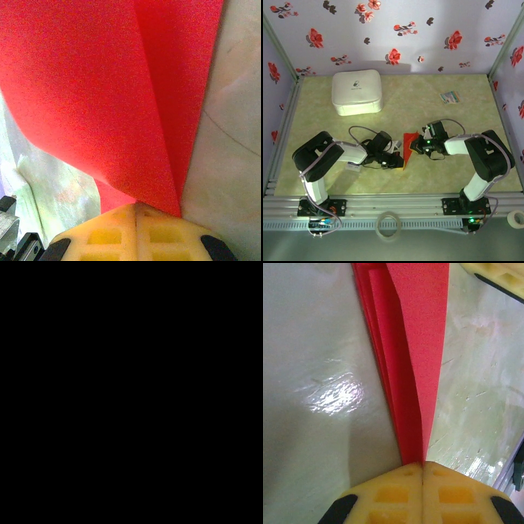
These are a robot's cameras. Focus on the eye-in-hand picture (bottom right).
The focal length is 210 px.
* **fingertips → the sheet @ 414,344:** 5 cm
